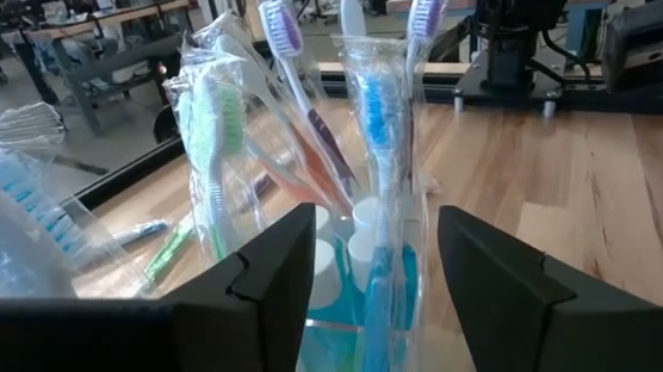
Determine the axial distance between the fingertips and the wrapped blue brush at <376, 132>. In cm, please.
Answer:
~3.7 cm
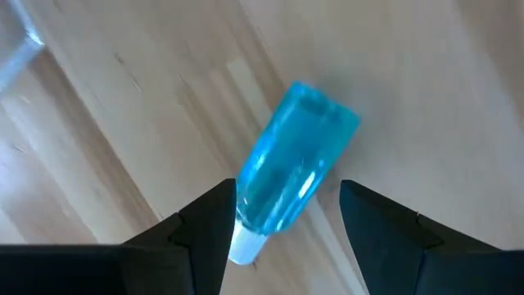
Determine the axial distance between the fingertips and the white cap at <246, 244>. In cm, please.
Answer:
~1.1 cm
